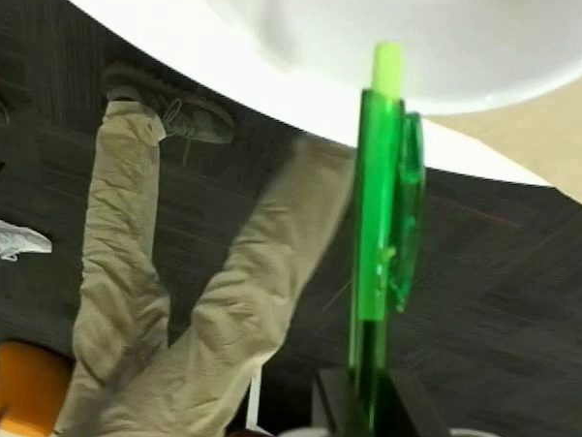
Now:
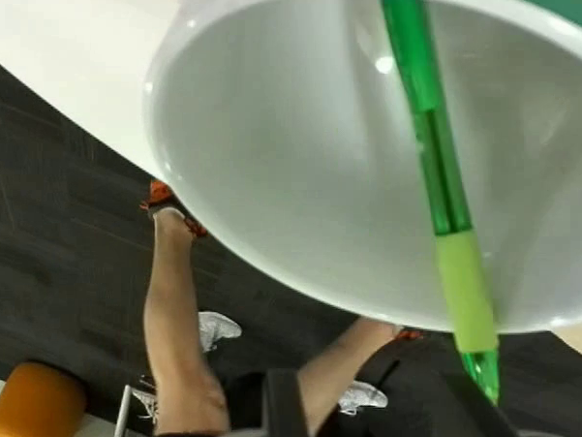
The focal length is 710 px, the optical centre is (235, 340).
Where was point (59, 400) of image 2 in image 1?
[42, 378]
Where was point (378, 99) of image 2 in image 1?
out of view
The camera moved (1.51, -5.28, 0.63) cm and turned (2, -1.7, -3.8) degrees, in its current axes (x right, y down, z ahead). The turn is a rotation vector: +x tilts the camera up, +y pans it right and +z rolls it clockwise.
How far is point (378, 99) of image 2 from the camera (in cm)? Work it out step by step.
Same point in image 1: out of view, so can't triangulate
Estimated depth ≈ 20.7 cm
